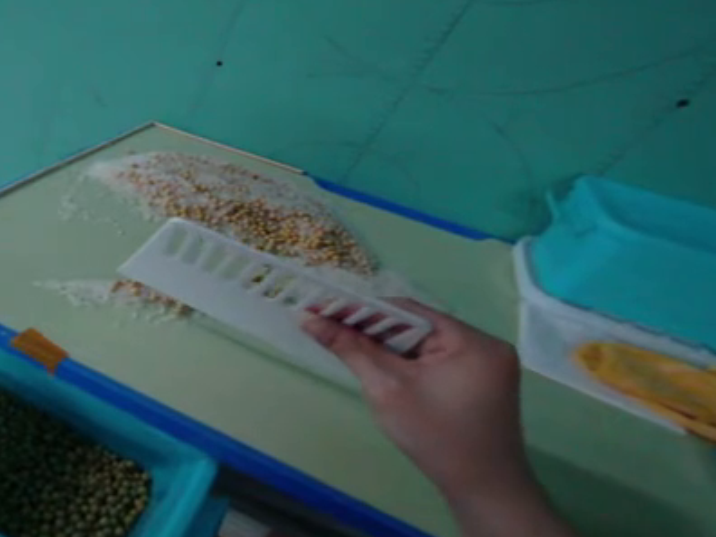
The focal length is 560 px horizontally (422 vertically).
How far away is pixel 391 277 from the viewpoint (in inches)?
21.06

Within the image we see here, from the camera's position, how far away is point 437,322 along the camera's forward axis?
297 millimetres

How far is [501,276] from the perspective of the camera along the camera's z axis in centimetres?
68.3

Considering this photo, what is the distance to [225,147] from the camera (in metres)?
0.650

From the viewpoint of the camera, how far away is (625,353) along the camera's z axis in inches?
22.16

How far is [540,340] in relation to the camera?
21.54 inches

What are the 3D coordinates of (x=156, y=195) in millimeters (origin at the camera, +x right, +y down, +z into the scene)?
(-177, -86, 494)

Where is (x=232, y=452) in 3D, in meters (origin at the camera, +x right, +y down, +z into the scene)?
(-0.070, 0.133, 0.328)

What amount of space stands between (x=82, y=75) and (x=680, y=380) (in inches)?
27.34

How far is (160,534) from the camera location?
0.304m

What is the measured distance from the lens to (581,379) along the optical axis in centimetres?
51.1

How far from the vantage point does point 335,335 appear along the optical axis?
0.312m

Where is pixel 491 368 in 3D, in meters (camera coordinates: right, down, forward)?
(0.051, 0.055, 0.299)
